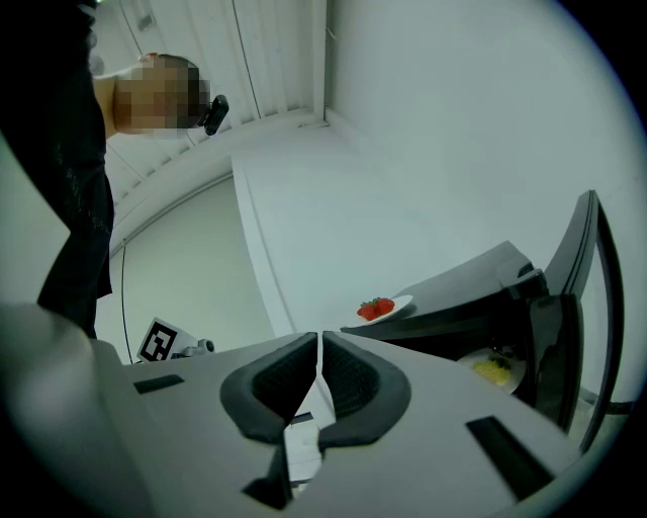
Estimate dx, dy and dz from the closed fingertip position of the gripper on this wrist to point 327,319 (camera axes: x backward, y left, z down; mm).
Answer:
(-648, -21, 262)

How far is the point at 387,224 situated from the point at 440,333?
0.848m

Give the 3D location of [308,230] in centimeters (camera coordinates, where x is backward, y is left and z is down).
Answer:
(-90.8, 9.3, -16.8)

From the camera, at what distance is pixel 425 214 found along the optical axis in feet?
2.643

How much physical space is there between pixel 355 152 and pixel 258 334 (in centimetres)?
155.3

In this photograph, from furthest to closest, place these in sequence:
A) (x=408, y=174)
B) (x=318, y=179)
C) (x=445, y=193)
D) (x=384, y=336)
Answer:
(x=318, y=179)
(x=408, y=174)
(x=445, y=193)
(x=384, y=336)

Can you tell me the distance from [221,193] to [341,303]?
1370mm

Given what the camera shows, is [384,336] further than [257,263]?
No

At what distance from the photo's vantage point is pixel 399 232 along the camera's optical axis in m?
0.891

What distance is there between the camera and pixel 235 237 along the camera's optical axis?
3.436 feet

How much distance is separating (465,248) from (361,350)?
919 mm

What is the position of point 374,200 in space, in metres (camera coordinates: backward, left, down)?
(-0.968, -0.339, -0.386)

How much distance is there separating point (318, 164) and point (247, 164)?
2.038 ft

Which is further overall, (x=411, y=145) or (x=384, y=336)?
(x=411, y=145)

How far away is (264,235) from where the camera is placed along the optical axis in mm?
896

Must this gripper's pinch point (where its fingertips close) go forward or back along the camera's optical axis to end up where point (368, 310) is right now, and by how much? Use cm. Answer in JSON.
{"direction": "forward", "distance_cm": 17.6}

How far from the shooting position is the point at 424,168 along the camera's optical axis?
69.0 cm

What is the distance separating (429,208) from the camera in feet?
2.527

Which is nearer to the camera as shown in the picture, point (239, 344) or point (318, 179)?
point (239, 344)

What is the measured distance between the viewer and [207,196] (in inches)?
46.24

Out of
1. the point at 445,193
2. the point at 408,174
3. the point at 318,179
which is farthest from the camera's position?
the point at 318,179

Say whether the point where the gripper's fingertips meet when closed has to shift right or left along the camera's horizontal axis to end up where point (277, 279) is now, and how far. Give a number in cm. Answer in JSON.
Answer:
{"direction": "left", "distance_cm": 24.9}

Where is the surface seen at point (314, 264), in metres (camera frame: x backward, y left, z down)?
(-0.843, 0.052, 0.036)

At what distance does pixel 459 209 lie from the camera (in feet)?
1.971

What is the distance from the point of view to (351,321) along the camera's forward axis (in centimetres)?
75.3

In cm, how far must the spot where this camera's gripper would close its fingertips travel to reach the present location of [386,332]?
19.6

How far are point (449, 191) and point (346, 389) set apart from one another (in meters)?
0.922
